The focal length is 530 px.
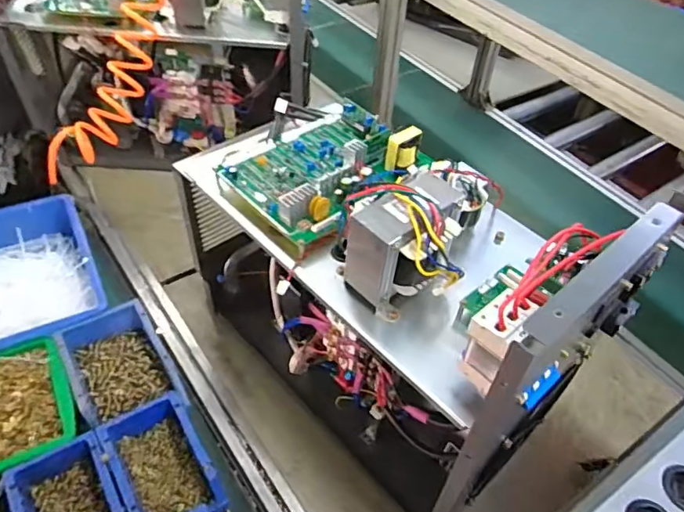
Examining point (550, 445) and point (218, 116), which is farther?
point (218, 116)

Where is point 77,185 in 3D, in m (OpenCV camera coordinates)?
(-0.528, -0.139, 1.111)

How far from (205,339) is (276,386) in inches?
6.07

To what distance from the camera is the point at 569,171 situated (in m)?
1.20

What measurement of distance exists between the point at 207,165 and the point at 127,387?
1.074 feet

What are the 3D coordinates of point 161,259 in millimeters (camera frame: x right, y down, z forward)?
(-361, 9, 1099)

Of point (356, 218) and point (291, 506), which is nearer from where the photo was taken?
point (356, 218)

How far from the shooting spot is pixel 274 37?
3.303ft

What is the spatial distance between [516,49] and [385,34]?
0.32 meters

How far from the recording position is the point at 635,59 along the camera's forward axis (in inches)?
41.67

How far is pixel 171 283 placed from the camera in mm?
958

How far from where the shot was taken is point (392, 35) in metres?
1.12

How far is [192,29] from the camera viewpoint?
1.00 meters

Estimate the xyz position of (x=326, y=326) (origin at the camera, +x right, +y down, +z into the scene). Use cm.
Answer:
(-1.8, 9.1, 68.1)

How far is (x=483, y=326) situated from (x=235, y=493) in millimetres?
436

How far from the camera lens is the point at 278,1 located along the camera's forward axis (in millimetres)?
935

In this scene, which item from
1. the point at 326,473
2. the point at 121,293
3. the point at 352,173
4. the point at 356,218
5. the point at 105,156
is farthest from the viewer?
the point at 105,156

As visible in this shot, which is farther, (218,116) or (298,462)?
(218,116)

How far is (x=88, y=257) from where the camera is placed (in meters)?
0.87

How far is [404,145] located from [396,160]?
0.02m

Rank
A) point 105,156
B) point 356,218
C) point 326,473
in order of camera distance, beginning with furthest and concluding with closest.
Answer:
point 105,156 > point 326,473 > point 356,218

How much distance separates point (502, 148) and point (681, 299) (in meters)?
0.71

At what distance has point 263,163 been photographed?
27.12 inches
